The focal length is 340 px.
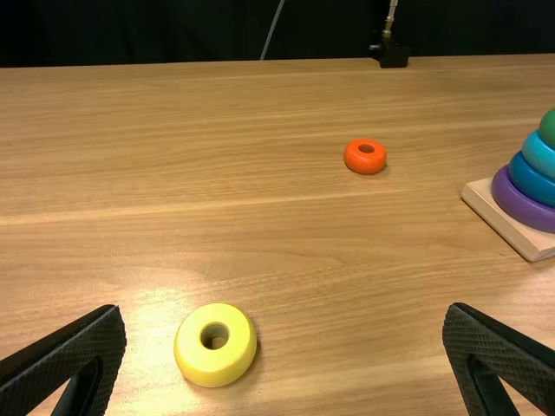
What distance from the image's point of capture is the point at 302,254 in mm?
268

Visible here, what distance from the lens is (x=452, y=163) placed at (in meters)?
0.36

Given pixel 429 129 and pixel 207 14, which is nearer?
pixel 429 129

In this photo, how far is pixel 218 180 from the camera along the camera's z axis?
0.33 m

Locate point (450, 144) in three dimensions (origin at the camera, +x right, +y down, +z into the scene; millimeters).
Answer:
(198, -72, 392)

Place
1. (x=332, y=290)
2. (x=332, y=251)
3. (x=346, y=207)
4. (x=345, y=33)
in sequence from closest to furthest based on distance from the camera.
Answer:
1. (x=332, y=290)
2. (x=332, y=251)
3. (x=346, y=207)
4. (x=345, y=33)

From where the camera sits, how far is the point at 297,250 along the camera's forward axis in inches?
10.64

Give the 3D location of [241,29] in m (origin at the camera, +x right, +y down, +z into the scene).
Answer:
(-0.075, -0.345, 0.655)

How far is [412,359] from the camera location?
8.21 inches

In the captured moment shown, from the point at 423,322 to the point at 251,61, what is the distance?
1.598 ft

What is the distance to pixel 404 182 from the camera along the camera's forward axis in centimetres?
33.8

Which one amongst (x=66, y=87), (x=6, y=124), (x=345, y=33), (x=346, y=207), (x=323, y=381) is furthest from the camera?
(x=345, y=33)

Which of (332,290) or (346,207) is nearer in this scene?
(332,290)

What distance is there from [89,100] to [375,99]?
391 mm

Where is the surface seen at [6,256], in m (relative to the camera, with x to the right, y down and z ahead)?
(-0.211, 0.039, 0.259)

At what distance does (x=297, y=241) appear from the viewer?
0.913ft

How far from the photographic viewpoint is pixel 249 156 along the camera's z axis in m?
0.36

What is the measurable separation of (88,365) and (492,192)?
0.32 m

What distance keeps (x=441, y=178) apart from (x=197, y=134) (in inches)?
10.68

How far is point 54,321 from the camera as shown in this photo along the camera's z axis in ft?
0.72

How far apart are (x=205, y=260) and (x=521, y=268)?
0.25m

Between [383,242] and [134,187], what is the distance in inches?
9.17

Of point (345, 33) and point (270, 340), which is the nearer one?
point (270, 340)
